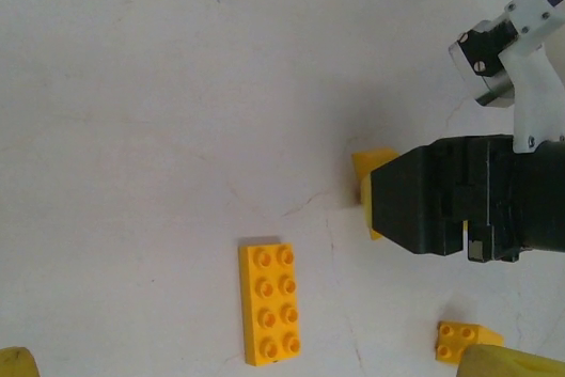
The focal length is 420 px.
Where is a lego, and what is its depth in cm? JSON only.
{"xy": [266, 265], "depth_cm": 22.6}
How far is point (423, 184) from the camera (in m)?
0.226
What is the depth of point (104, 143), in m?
0.195
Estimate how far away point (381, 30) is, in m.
0.333
